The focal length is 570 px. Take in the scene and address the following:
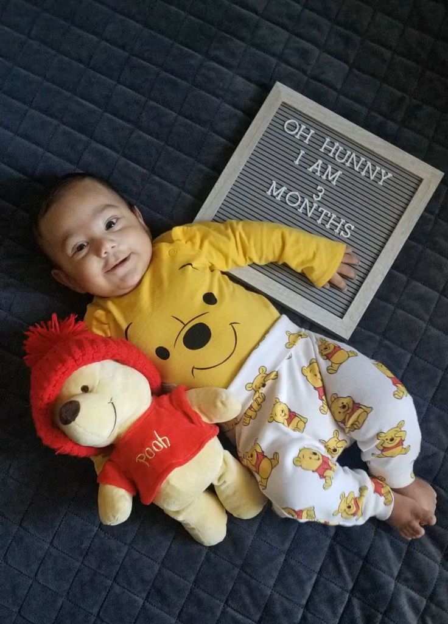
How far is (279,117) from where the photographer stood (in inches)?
42.0

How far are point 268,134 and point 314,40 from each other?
22 cm

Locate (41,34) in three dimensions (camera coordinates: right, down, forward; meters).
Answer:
(-0.36, -0.54, 1.11)

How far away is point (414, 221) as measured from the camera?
1.04m

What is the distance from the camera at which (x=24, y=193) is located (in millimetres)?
1052

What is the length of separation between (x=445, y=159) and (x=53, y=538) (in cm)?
97

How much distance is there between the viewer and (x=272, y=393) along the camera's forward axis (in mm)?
923

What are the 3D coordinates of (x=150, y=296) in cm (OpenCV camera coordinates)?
(-12, -3, 96)

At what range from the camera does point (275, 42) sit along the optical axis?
1096 millimetres

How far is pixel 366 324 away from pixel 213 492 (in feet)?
1.31

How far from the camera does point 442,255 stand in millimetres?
1037

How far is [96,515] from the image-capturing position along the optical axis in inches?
37.4

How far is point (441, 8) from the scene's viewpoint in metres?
1.08

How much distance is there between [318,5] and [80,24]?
1.53 feet

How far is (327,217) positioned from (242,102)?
28cm

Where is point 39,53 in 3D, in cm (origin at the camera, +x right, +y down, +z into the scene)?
(-36, -50, 110)

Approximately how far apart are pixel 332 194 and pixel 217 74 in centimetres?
32

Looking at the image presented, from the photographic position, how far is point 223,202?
41.2 inches
